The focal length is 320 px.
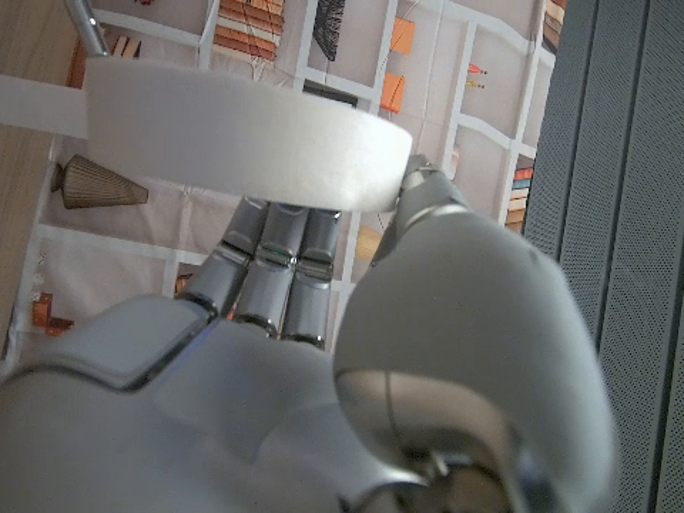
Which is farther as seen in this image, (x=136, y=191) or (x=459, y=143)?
(x=459, y=143)

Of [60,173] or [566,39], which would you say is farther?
[566,39]

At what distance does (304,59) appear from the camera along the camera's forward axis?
55.1 centimetres

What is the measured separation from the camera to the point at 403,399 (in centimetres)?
5.1

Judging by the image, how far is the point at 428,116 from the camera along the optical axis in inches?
24.22

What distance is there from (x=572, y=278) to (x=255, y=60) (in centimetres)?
134.9

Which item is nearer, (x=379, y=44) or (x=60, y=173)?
(x=60, y=173)

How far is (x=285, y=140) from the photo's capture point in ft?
0.264

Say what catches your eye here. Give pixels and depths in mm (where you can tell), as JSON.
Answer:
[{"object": "roll", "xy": [242, 131], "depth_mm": 78}, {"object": "metal shaft", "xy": [77, 22]}]

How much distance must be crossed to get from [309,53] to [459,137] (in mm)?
313

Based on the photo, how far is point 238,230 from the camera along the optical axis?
0.121m

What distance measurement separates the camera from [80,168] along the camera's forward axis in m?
0.460

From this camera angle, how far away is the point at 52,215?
17.73 inches

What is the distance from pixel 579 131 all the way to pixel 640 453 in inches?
44.68

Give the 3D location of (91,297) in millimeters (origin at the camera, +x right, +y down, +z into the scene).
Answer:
(-389, 58, 463)

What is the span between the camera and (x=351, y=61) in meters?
0.573

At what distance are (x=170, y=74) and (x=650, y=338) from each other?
140.3 centimetres

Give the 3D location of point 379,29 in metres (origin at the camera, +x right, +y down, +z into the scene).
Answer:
(0.065, -0.375, 0.585)
